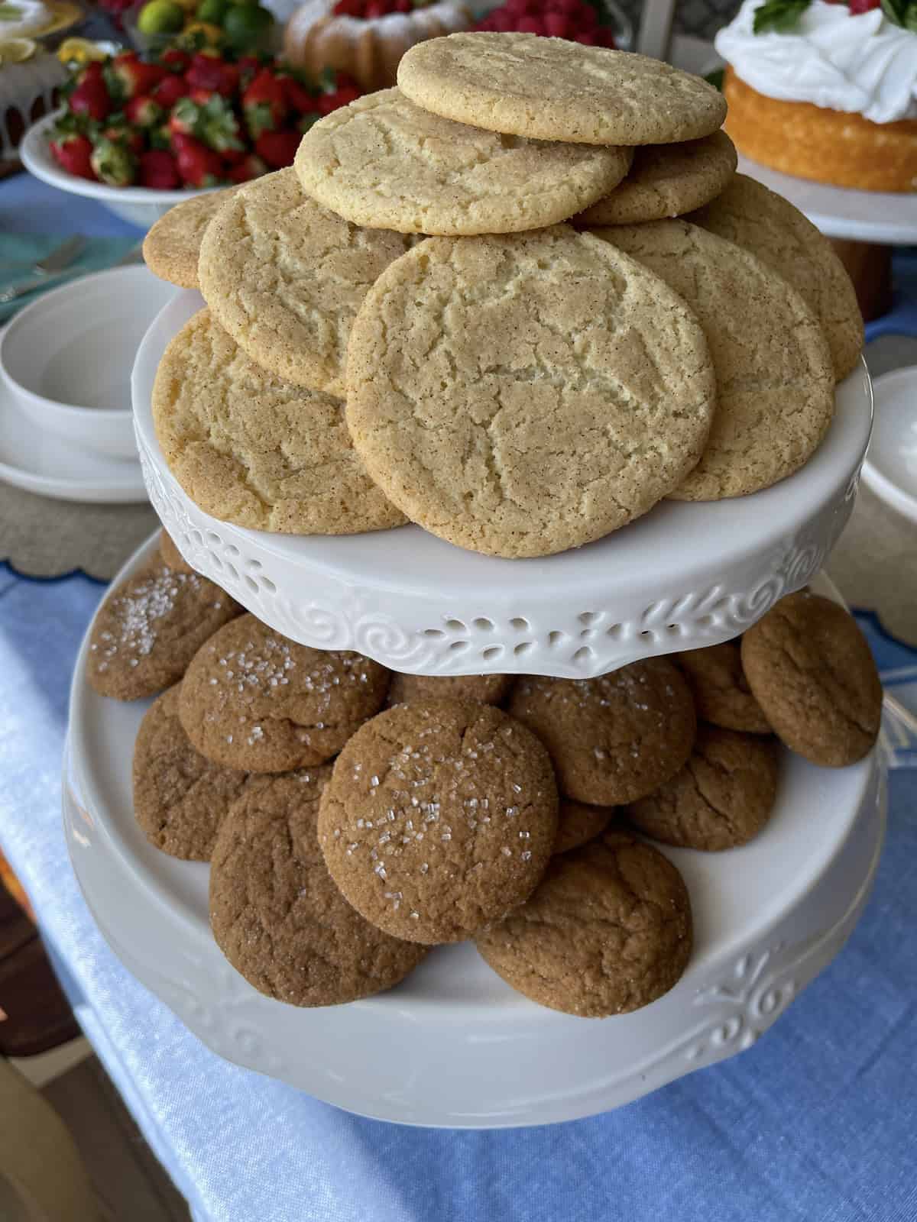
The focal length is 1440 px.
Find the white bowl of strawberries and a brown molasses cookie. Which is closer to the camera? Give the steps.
White bowl of strawberries: at (174, 126), depth ≈ 85.8 cm
Brown molasses cookie: at (438, 818), depth ≈ 45.1 cm
Comparison: 45.1 < 85.8
Closer to the camera: brown molasses cookie
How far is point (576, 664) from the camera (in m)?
0.39
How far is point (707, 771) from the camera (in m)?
0.51
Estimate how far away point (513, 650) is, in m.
0.39
